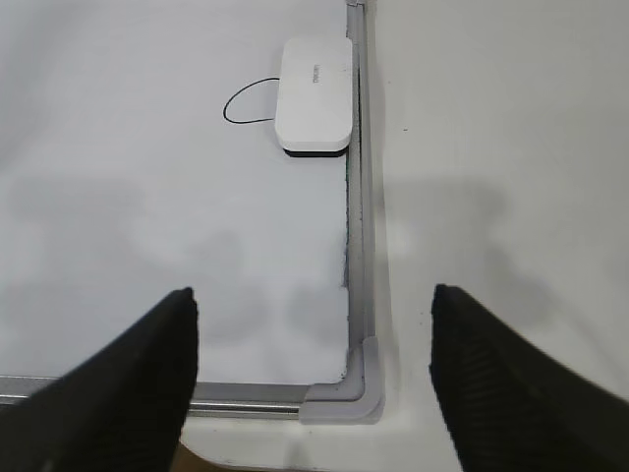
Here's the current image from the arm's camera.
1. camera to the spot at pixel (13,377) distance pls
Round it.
About 12 inches.
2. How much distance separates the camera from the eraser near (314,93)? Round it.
About 16 inches.
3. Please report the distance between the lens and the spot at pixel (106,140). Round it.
About 16 inches.
